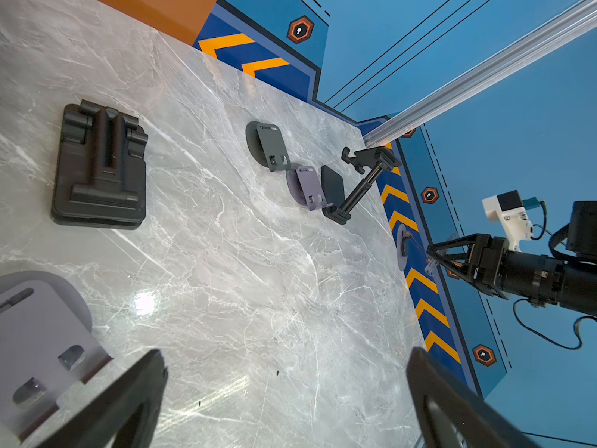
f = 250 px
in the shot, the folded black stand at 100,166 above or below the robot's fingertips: Above.
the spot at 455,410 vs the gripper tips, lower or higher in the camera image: Lower.
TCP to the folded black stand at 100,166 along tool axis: 15.7cm.
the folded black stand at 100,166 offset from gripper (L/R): 16.6cm to the left.
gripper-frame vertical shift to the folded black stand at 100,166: 2.7cm up.
